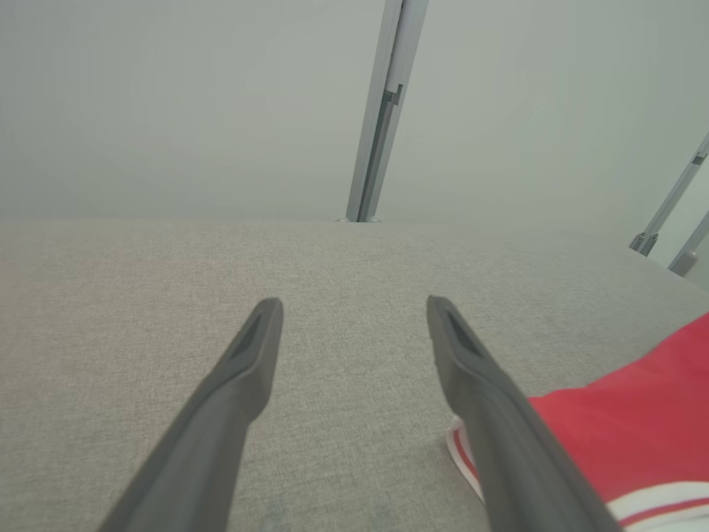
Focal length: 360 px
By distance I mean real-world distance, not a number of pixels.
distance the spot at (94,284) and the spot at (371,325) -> 19.7 cm
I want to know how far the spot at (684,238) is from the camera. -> 102.5 cm
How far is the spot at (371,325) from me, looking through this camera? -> 26.0 cm
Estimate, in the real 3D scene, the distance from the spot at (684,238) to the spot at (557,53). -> 74.0 cm
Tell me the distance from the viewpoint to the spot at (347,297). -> 28.6 cm
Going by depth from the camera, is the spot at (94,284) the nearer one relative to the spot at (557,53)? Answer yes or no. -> yes
